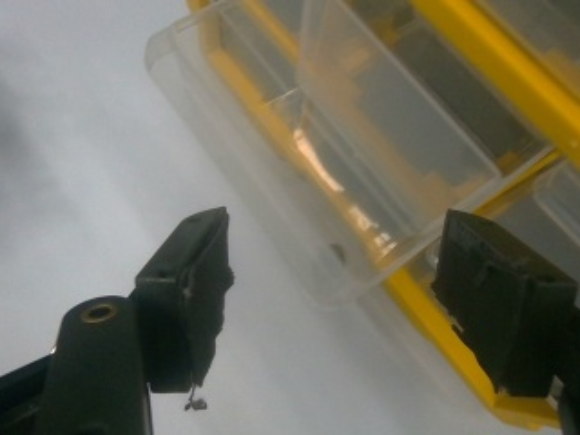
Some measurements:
The distance between the lens and point (434, 158) is 0.187 m.
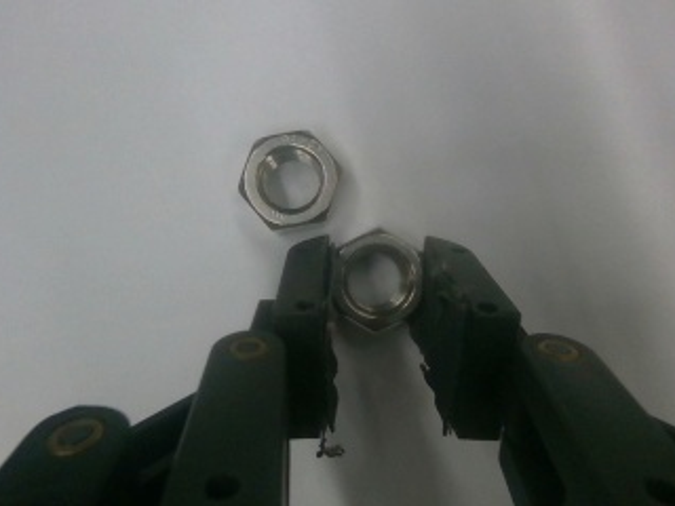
The distance between the lens and point (361, 277) is 0.091 m.
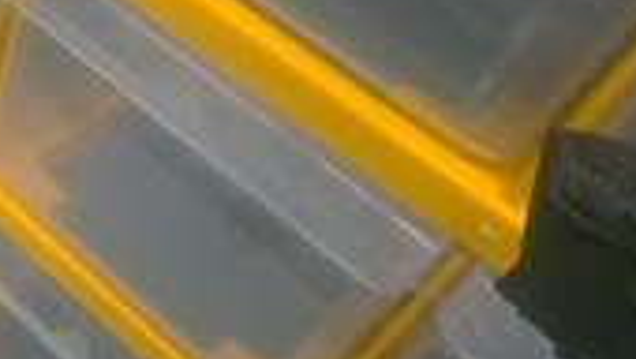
The distance between the lens and point (611, 99) is 0.148 m.
